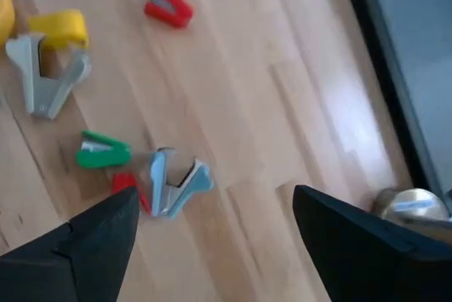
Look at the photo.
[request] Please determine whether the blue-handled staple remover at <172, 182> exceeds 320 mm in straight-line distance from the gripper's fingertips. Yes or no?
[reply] No.
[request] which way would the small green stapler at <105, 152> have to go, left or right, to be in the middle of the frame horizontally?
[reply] right
